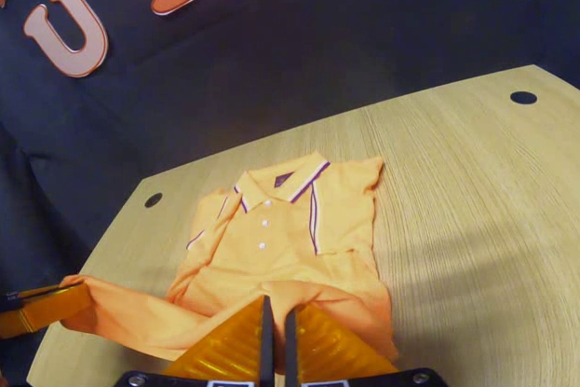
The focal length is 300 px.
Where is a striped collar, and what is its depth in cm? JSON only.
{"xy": [257, 188], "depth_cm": 49.5}
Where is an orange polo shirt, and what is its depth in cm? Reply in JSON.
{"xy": [277, 244], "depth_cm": 37.5}
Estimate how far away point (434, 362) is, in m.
0.178
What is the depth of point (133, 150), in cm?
76.3
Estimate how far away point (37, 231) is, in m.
0.775
